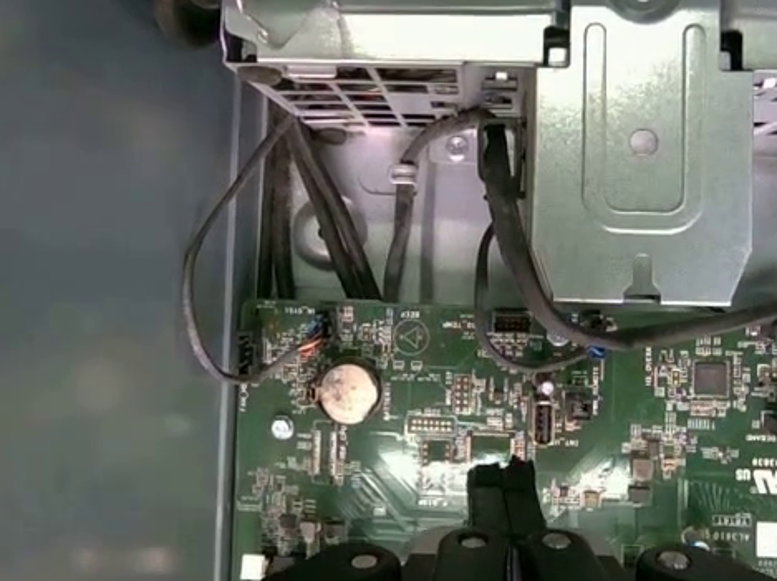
Q1. Which way does the metal drive cage slide in the picture if it's pulled away from the round coin battery at column 350, row 388, right or left?
A1. Right

Q2. If a gradient fades the image to black at its bottom edge, which of the round coin battery at column 350, row 388 or the metal drive cage would be dimmed more?
A2. The round coin battery

Q3. Is the strip of image to the left of the metal drive cage wider than the strip to its right?
A3. Yes

Q4. If the metal drive cage and the round coin battery at column 350, row 388 were towed in a line straight toward the camera, would the round coin battery at column 350, row 388 be in front?
A4. No

